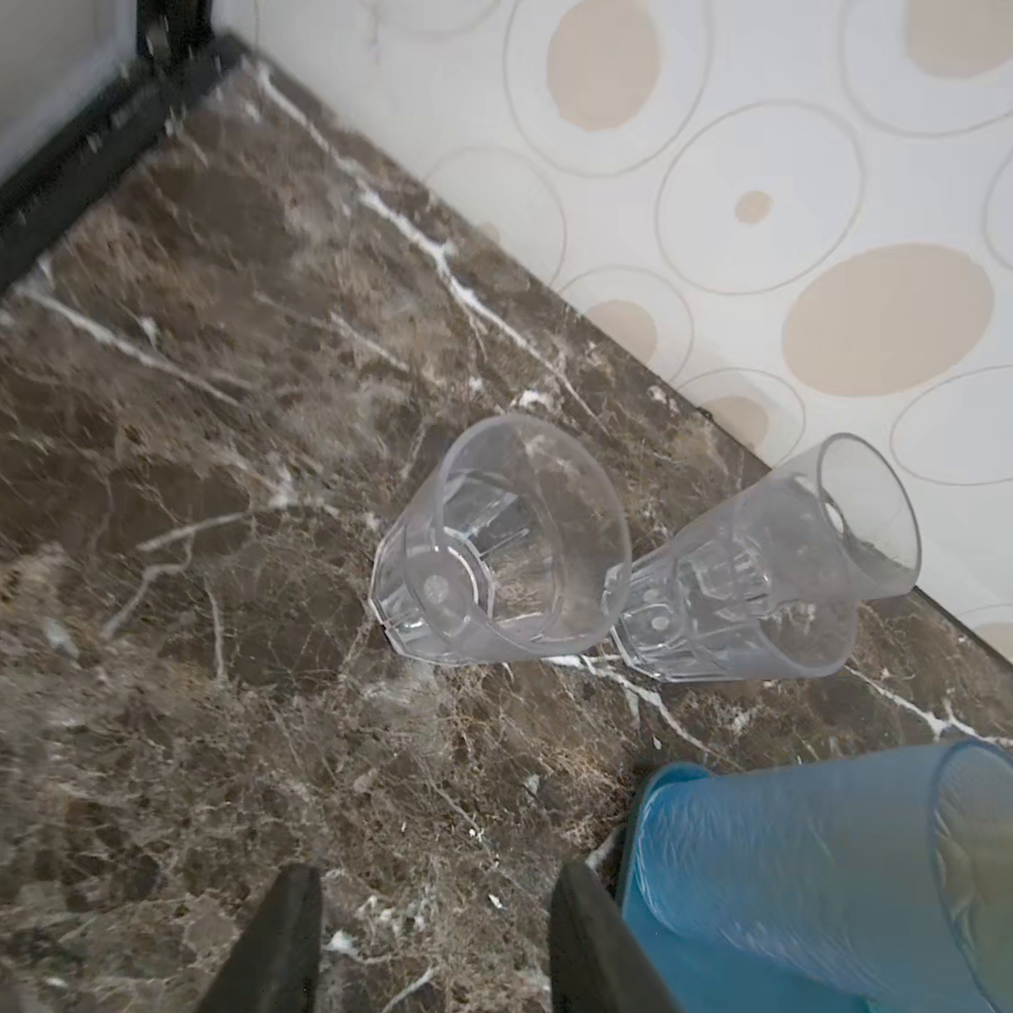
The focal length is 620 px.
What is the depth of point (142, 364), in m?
0.26
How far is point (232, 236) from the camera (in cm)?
30.1
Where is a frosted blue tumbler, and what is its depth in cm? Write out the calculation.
Pixel: (883, 870)
Opposite edges: (846, 991), (915, 746)
Span in pixels = sqrt((915 - 846)^2 + (991 - 746)^2) = 255 px
True span ≈ 8.3 cm
Distance from the camera = focal length * true span / span in pixels = 620 * 8.3 / 255 = 20.2 cm
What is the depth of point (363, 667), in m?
0.27
